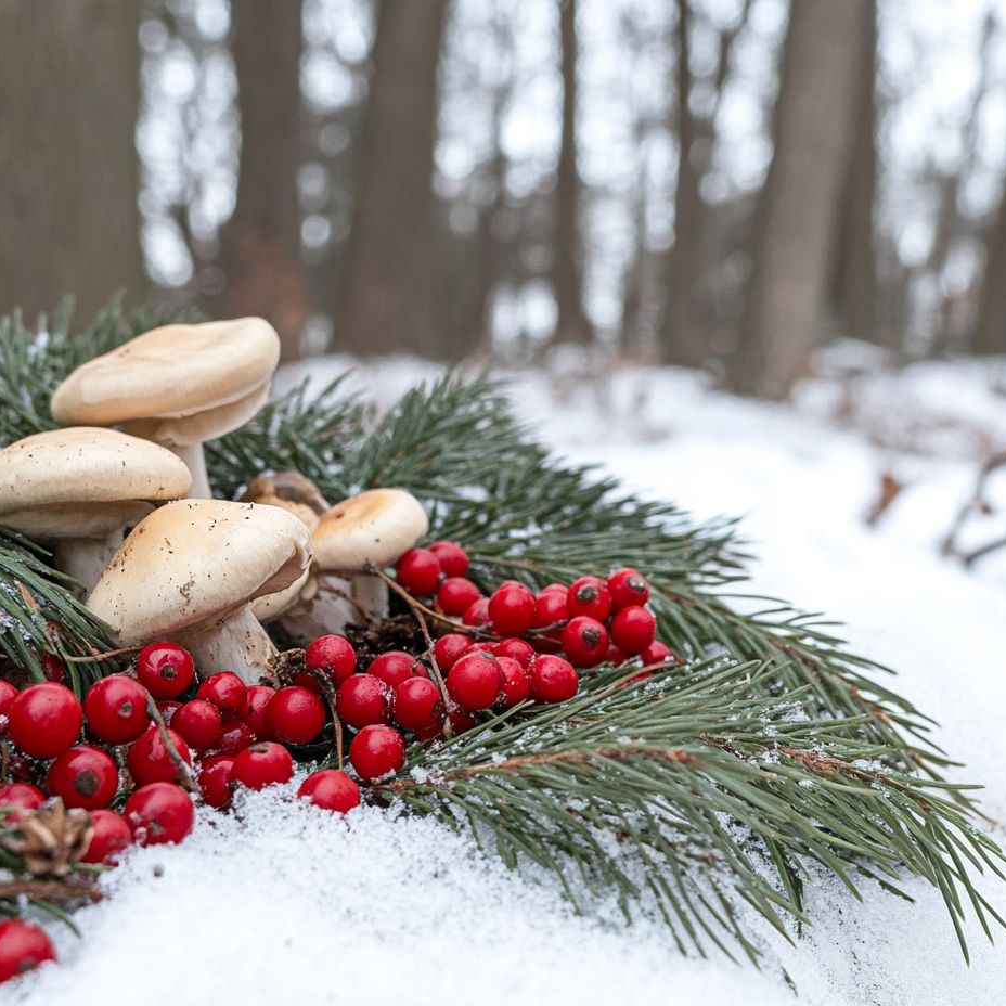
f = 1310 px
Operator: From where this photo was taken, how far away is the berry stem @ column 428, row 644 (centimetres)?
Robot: 29.6
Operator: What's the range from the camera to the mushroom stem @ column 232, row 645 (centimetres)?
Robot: 29.7
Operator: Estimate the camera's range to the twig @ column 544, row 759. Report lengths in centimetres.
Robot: 25.7
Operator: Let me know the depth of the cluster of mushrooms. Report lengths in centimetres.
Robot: 27.8
